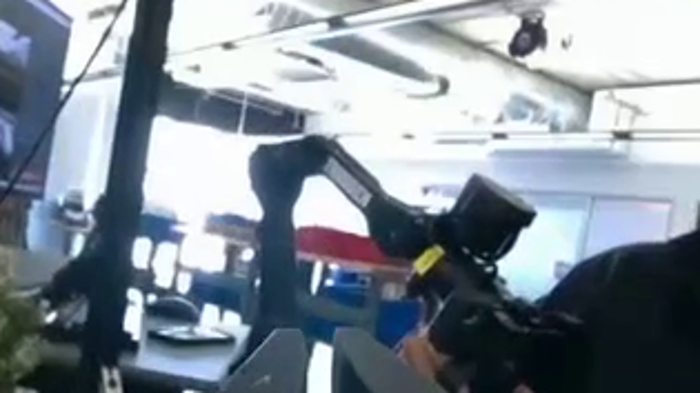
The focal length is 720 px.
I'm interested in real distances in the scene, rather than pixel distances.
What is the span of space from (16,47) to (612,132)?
5.31 meters

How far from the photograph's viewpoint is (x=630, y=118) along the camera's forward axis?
5926mm

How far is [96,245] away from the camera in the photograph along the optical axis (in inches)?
29.68

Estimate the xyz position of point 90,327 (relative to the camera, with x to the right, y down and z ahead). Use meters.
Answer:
(-0.287, 0.144, 0.755)

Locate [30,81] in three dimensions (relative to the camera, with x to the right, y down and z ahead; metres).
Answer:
(-0.641, -0.233, 1.384)

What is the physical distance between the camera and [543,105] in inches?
234.31

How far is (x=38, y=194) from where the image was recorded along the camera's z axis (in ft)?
4.90

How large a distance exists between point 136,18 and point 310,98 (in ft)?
15.84

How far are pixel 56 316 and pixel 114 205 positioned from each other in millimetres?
147

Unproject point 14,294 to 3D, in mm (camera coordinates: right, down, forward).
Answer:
(-299, 87, 602)

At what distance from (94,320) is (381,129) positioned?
509.3cm

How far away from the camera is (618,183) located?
5.87 metres

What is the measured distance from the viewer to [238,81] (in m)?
5.35

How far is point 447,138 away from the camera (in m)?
5.92

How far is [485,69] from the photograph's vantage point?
19.131ft

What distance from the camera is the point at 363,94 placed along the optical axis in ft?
18.62
